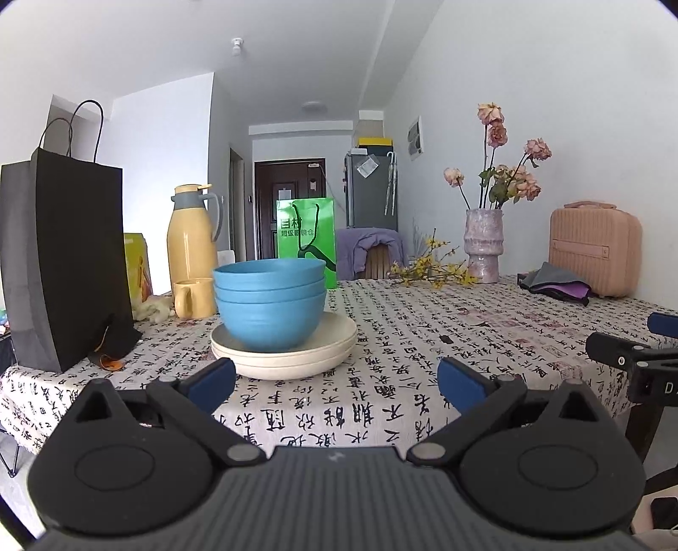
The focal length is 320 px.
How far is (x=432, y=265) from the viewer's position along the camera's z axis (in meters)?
0.959

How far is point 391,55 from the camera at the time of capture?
93.37 inches

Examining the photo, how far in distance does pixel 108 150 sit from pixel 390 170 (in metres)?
3.313

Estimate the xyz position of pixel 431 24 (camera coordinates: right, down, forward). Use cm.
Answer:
(73.1, -201.9, 177.9)

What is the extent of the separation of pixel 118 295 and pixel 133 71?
324.1 centimetres

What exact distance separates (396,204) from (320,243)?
276.4 centimetres

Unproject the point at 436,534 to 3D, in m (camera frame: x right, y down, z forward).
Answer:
(0.016, 0.040, 0.036)

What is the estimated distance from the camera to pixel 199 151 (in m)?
2.804

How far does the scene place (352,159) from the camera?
3400 mm

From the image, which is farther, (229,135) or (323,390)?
(229,135)

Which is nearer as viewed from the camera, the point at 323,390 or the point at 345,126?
the point at 323,390

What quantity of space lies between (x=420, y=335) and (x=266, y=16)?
2704mm

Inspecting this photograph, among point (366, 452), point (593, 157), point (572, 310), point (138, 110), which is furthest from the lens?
point (138, 110)

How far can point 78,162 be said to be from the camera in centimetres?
36.7

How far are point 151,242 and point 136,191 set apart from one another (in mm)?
590

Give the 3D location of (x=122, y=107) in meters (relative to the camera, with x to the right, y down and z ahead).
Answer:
(-2.497, -2.040, 2.619)

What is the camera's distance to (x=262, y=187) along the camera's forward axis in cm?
510.8

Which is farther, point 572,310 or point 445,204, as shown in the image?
point 445,204

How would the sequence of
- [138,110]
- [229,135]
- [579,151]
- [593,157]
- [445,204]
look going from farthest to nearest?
[229,135]
[138,110]
[445,204]
[579,151]
[593,157]

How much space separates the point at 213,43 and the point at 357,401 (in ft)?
10.296

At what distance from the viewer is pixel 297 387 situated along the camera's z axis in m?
0.340

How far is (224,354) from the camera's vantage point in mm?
343

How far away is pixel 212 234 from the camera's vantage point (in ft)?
2.562
